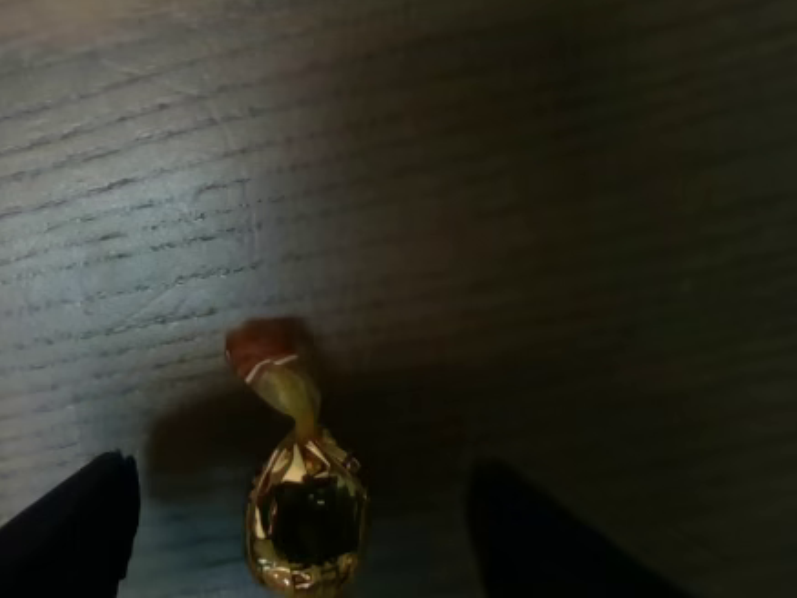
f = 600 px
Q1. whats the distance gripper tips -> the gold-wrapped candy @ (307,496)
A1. I'd put it at 12mm.

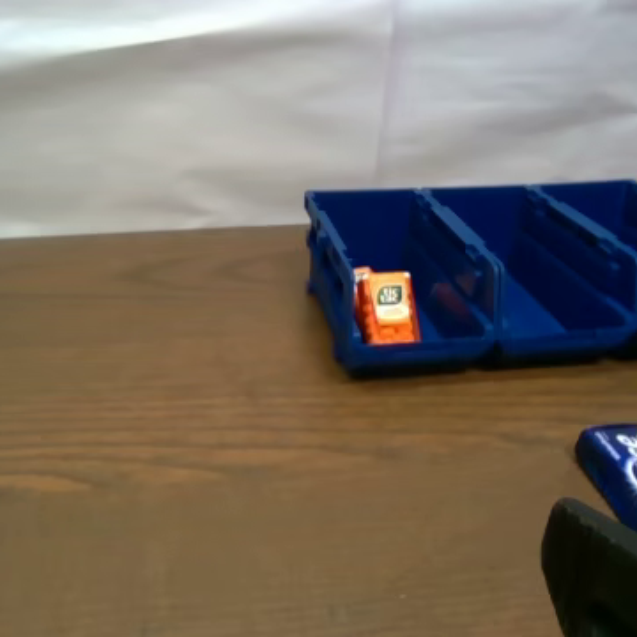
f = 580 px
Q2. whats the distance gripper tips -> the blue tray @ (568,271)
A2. I'd put it at 424mm.

